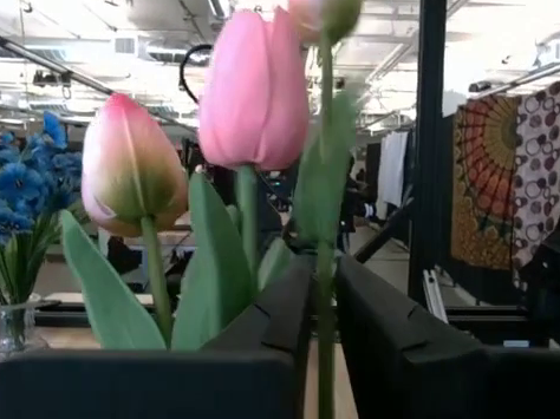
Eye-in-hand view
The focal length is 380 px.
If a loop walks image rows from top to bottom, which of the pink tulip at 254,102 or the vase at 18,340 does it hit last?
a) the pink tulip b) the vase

b

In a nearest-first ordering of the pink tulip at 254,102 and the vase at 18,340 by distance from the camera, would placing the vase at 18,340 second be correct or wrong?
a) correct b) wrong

a

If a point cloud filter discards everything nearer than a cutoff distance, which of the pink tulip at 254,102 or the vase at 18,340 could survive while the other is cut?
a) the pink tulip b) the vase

b

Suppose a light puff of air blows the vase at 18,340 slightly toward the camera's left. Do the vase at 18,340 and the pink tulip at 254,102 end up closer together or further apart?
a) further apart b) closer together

a

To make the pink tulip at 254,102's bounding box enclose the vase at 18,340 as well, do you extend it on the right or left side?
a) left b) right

a

